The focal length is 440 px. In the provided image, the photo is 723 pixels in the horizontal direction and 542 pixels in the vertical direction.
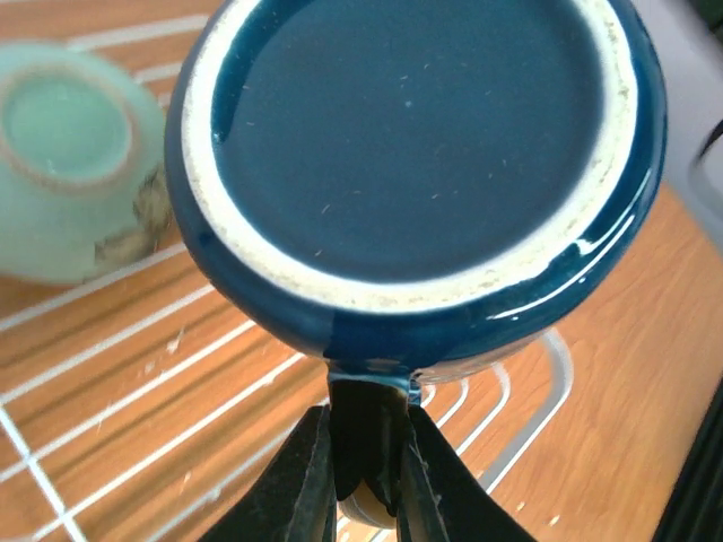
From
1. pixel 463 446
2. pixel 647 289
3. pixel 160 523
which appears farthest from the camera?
pixel 647 289

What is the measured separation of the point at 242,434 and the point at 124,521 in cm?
6.8

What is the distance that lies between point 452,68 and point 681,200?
65.0 centimetres

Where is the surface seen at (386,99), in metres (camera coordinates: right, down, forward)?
(0.005, -0.031, 0.080)

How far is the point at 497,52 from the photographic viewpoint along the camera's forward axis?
0.259ft

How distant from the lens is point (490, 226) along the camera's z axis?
7.0 cm

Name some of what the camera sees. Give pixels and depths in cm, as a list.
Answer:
- rack (531,407): 34.4 cm
- pale-green cup (69,169): 18.0 cm

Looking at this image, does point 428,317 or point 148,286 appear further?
point 148,286

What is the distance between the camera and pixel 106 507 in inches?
8.51

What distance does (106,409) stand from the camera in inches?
9.04

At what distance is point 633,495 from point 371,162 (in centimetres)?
41.0

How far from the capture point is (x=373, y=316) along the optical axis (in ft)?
0.22

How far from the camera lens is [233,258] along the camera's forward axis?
0.07m

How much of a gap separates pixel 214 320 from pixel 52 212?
109 mm

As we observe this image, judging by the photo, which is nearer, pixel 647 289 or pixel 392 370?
pixel 392 370

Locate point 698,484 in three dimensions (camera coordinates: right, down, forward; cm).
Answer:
(29.8, 18.6, 38.3)

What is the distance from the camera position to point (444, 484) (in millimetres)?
61

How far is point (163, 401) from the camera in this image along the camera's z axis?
0.24 meters
